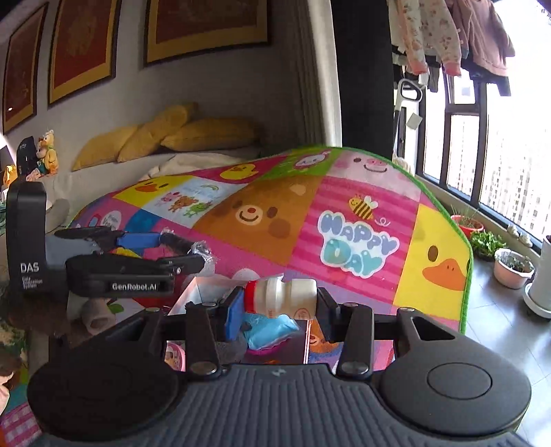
Q1. Okay, the spot at (x=190, y=209) versus the spot at (x=128, y=171): which one's closer to the camera?
A1. the spot at (x=190, y=209)

Q2. Say the depth of the spot at (x=78, y=367).
A2. 44 millimeters

Q3. Which is closer: the spot at (x=165, y=156), the spot at (x=472, y=138)?
A3. the spot at (x=165, y=156)

Q4. How far away does the spot at (x=477, y=271) sit from the point where this was shot?
A4. 1342 millimeters

Q5. i need the depth for the spot at (x=114, y=143)
A5. 1023 millimeters

Q6. Could you work out the distance between the spot at (x=128, y=171) and the spot at (x=165, y=156)?
A6. 191 millimeters

